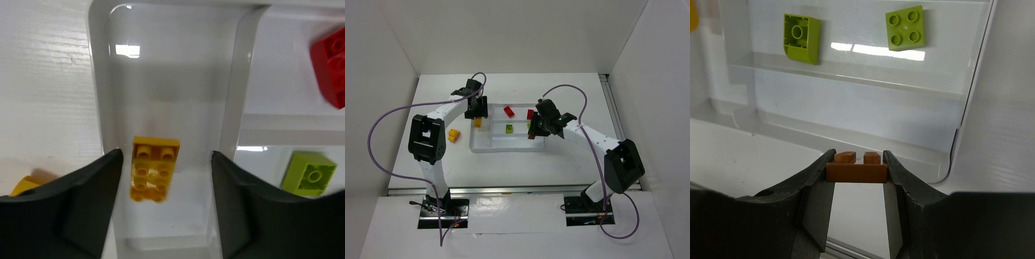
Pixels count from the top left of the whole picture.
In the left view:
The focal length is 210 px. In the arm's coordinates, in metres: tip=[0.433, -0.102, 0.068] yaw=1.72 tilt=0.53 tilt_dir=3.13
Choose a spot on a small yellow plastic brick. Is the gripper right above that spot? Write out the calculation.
Small yellow plastic brick: at (155, 168)
Spot straight below the gripper: (163, 155)
Error right in the image ≈ -0.007 m
Error up in the image ≈ -0.010 m
Image right, in the arm's axes = (cos(yaw), sin(yaw)) = (cos(1.72), sin(1.72)) = (-0.149, 0.989)
Image up, in the arm's axes = (-sin(yaw), cos(yaw)) = (-0.989, -0.149)
Move = error right × image right + error up × image up = -0.007 × (-0.149, 0.989) + (-0.010) × (-0.989, -0.149) = (0.011, -0.005) m
New position = tip + move = (0.433, -0.102) + (0.011, -0.005) = (0.444, -0.107) m
Length of the move = √(0.011² + (-0.005)²) = 0.012 m
Lined up (within 0.02 m)? 0.012 < 0.02, so yes
